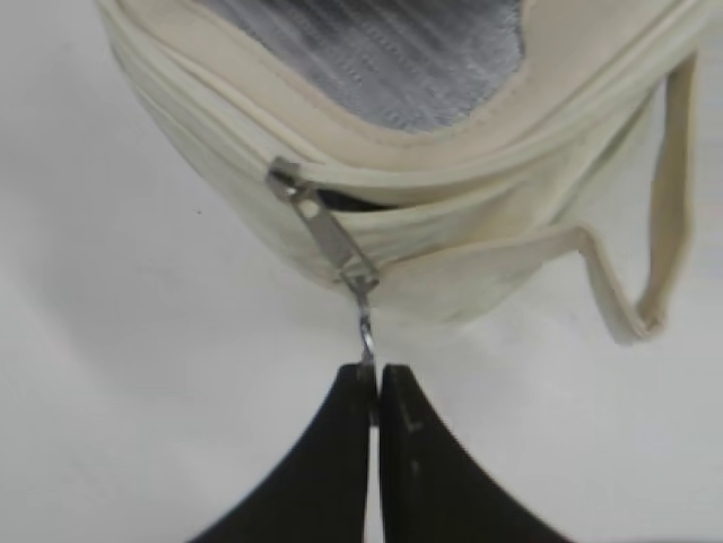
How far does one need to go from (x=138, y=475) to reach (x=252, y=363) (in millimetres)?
55

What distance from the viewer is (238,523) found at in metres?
0.065

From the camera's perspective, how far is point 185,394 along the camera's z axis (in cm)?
20.7

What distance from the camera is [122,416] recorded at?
0.208 m

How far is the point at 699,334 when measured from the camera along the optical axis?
0.172 metres

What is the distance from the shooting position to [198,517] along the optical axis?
19.1cm

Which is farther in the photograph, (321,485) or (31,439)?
(31,439)

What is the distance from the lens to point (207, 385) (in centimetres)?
20.8

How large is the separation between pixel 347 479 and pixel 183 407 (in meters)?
0.147

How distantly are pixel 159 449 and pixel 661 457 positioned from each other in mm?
165

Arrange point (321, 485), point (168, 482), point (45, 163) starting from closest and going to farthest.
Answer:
point (321, 485)
point (168, 482)
point (45, 163)

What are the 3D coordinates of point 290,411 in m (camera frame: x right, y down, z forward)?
(-0.027, 0.056, 0.200)

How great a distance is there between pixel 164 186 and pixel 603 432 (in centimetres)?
21.7

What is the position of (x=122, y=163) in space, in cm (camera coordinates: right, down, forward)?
(-12.6, -4.8, 29.1)

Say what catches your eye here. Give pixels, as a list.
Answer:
- bag [453,170]

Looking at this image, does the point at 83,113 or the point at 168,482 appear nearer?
the point at 168,482

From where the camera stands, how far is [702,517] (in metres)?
0.158

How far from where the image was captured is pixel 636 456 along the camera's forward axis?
165mm
